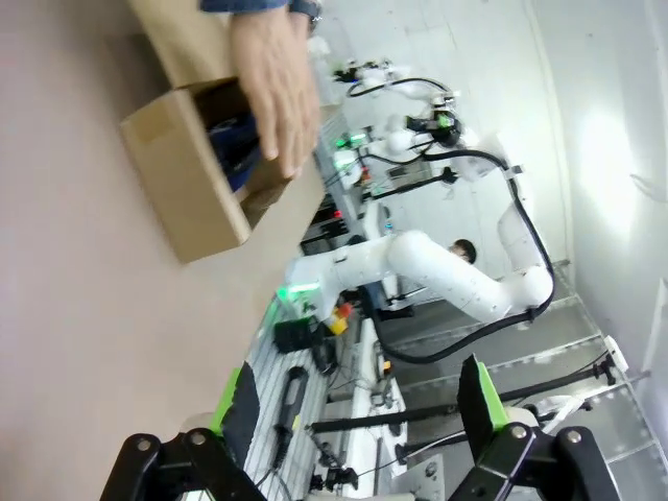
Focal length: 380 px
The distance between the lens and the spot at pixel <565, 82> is 2.55 m.
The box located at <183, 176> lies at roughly 0.37 m from the camera.
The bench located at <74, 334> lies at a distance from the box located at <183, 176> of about 0.19 m.
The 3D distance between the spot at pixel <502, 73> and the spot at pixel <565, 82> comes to 0.59 m.
